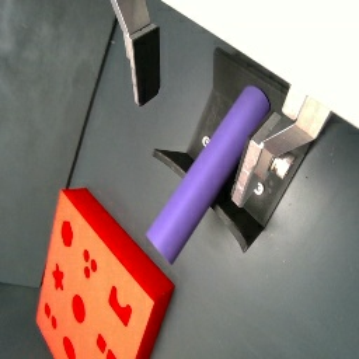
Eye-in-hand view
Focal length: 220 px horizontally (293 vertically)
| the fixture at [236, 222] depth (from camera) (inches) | 8.3 |
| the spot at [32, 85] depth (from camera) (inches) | 14.6 |
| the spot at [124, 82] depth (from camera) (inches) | 14.2 |
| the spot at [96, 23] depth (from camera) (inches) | 14.0 |
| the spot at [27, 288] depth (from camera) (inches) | 20.3 |
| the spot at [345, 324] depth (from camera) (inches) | 8.3 |
